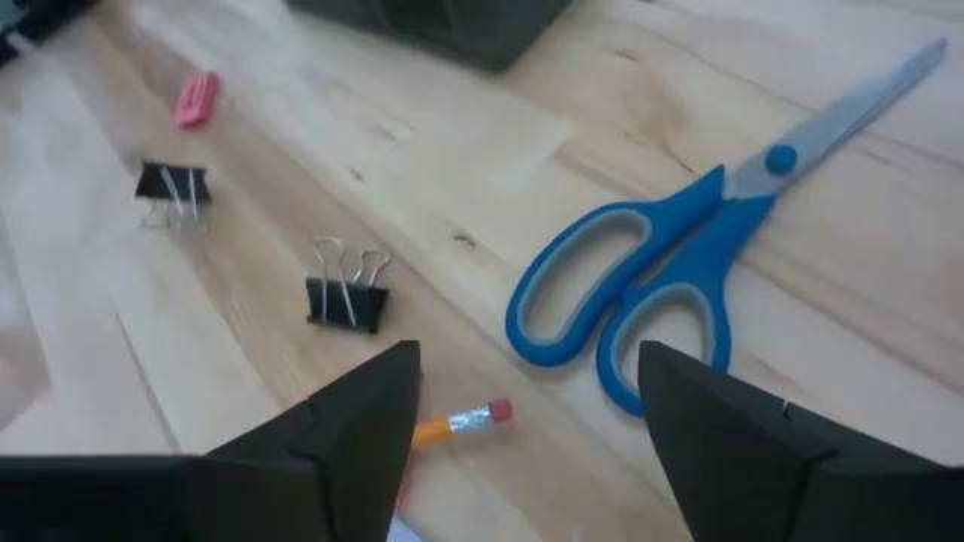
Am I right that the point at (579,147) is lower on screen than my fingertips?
No.
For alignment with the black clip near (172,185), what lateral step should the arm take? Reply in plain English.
The lateral move that lines the hand up with the black clip near (172,185) is 17.3 centimeters to the left.
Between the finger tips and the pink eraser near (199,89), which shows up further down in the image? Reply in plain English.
The finger tips are further down in the image.
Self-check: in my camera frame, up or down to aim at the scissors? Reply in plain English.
For pointing at the scissors, the required shift in the wrist image is up.
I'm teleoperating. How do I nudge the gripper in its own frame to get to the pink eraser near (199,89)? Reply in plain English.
The TCP reaches the pink eraser near (199,89) after a tool-frame translation of 19.8 centimeters to the left, 5.7 centimeters up and 24.5 centimeters forward.
